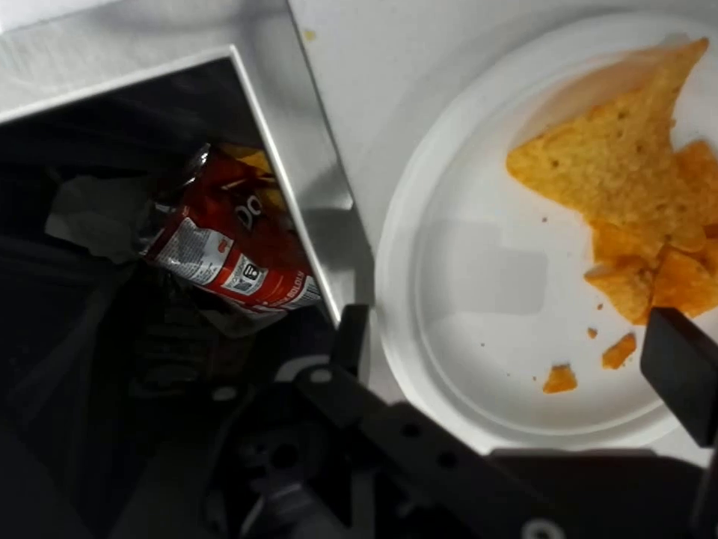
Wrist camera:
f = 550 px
### How far would I have to move to get from the spot at pixel (716,274) to the spot at pixel (55,72) in a straight line? In mm, please.
208 mm.

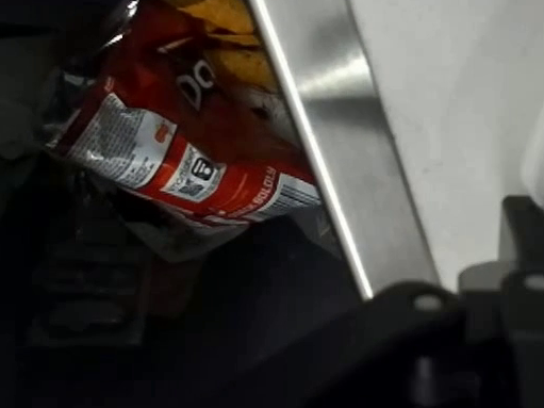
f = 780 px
### How far would I have to move to get from the spot at pixel (542,51) to the spot at pixel (10,190) in a straight line? In mm, please.
448 mm.

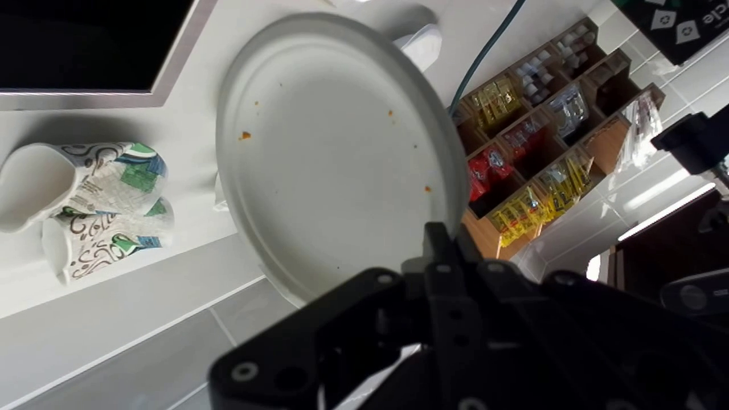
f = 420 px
### How far would I have to move to get from the spot at pixel (122,359) to the spot at pixel (255,366) in a straight line? In mm, please.
609 mm.

